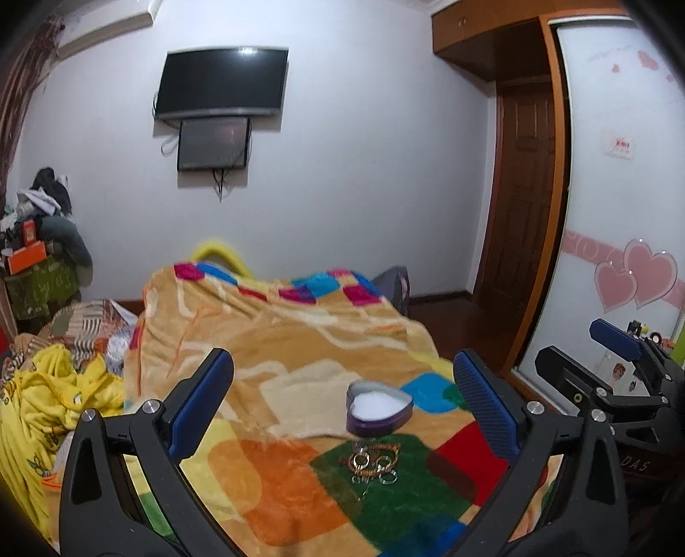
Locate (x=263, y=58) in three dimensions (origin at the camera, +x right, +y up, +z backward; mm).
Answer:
(-438, 1205, -1033)

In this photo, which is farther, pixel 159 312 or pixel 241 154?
pixel 241 154

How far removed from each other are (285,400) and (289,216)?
127.1cm

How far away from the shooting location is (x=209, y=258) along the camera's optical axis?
1.383 metres

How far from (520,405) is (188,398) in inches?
4.52

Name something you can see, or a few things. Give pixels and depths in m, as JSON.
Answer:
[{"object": "TV", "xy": [220, 84], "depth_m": 1.016}, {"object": "purple heart-shaped box", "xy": [379, 408], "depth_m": 0.346}, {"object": "colourful blanket", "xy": [299, 342], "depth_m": 0.482}, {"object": "wooden door", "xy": [519, 205], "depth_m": 1.633}]

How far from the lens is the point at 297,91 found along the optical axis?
4.055ft

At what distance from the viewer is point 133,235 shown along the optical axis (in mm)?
1173

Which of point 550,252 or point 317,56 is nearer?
point 550,252

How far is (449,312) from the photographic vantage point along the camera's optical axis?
201.2 centimetres

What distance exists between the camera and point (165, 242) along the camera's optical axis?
127.2 centimetres

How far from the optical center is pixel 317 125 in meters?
1.357

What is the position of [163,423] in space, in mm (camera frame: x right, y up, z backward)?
(-57, -47, -60)

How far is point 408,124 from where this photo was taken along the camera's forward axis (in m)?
1.531

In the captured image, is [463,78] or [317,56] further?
[463,78]

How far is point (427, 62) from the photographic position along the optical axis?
1391 mm

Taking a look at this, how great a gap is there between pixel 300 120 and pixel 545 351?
1566mm

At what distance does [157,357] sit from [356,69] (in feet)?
5.815
